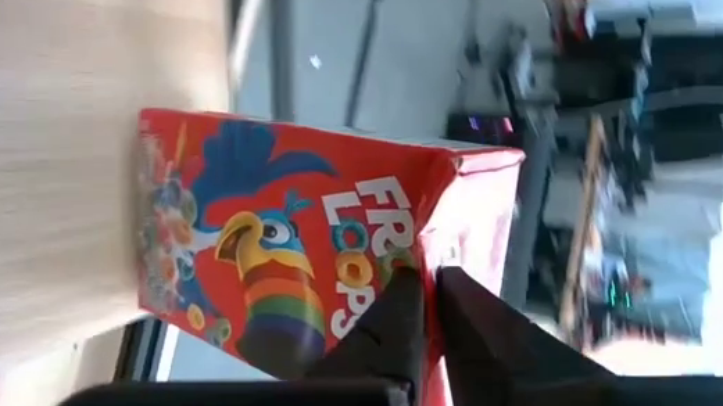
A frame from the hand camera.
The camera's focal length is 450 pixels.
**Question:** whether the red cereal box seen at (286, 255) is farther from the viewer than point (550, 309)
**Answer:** No

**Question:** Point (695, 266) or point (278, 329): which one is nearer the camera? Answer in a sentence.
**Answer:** The closer one is point (278, 329).

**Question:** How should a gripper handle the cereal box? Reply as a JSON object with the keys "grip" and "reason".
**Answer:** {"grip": "gentle but secure", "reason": "a thin cardboard box can be crushed by squeezing too hard"}

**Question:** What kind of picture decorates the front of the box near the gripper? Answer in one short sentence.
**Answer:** It shows a colorful cartoon bird with a large beak.

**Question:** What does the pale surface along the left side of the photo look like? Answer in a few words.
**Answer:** A light wood-colored surface

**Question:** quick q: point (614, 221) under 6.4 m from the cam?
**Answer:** Yes

